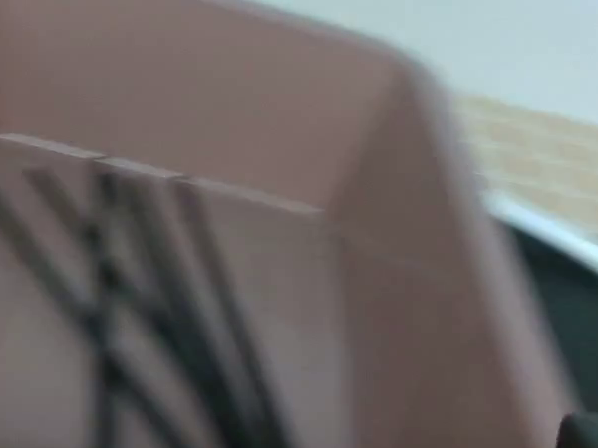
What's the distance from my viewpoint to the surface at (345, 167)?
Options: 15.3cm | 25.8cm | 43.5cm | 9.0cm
43.5cm
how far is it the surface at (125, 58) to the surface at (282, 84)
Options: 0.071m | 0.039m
0.071m
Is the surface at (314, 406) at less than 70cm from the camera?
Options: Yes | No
Yes
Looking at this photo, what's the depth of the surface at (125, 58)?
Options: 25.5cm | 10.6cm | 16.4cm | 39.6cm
39.6cm
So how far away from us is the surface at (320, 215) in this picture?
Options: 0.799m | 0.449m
0.449m
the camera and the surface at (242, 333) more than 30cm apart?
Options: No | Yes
Yes
